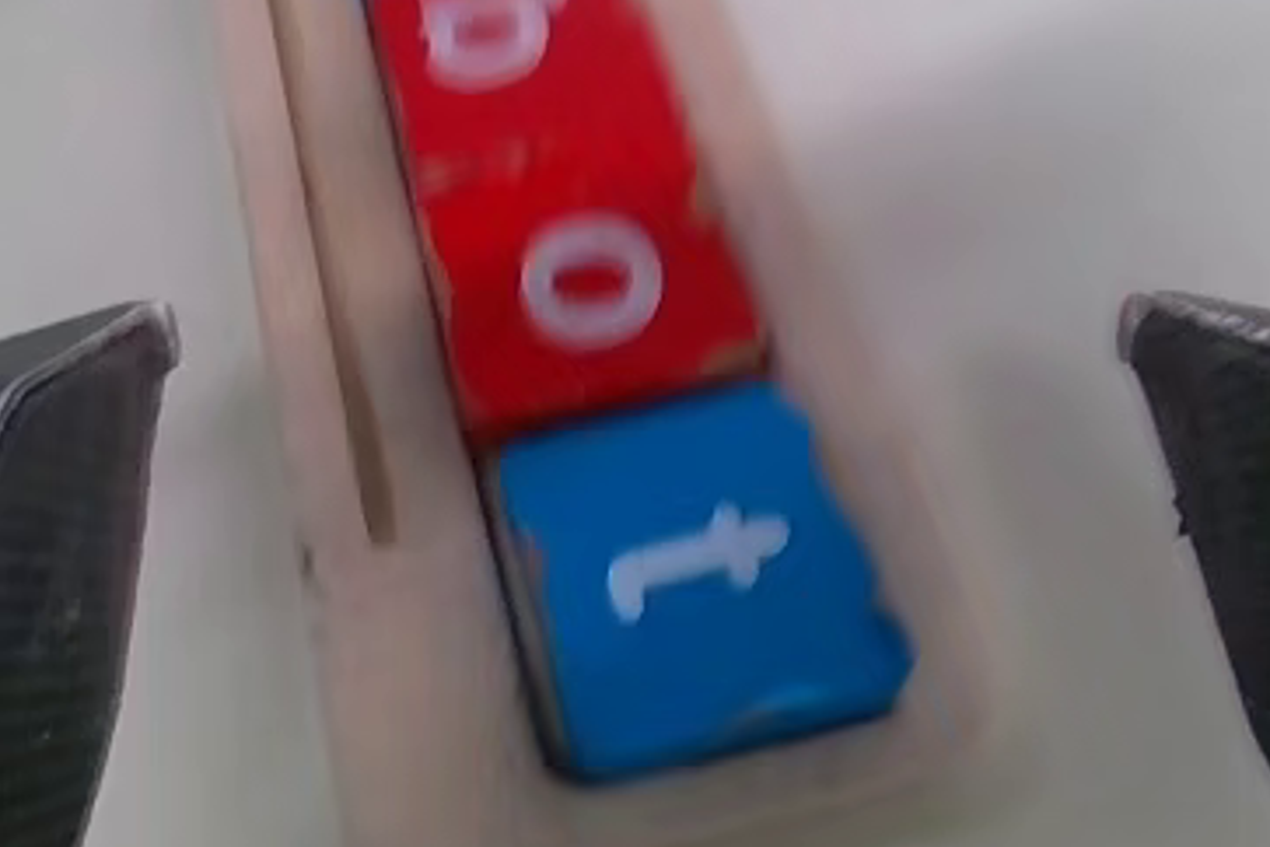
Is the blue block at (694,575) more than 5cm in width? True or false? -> False
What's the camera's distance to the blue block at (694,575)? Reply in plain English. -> The blue block at (694,575) lies at roughly 11.5cm from the camera.
